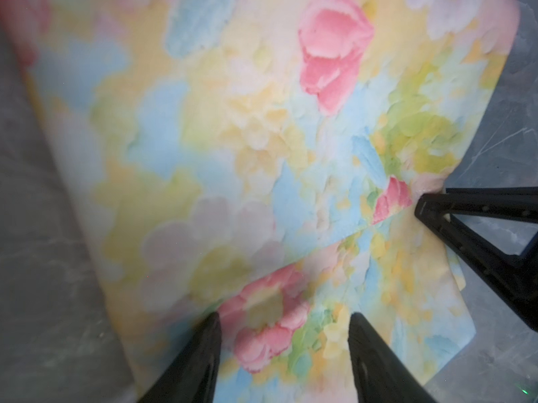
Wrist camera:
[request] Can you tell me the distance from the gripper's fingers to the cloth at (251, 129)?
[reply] That's about 7.6 centimeters.
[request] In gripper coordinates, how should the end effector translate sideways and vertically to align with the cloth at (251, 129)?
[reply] Move the gripper 1.1 centimeters left and 7.2 centimeters up.
